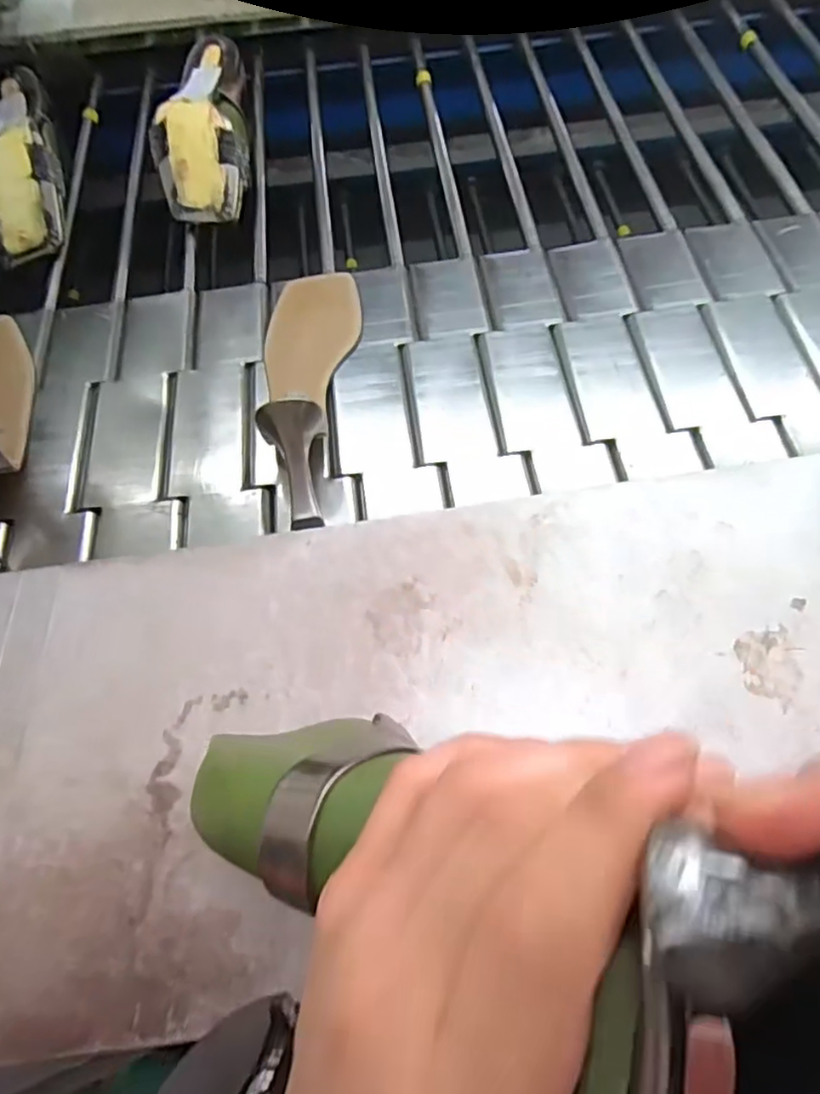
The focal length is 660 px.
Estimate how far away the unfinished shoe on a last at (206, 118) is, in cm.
65.6
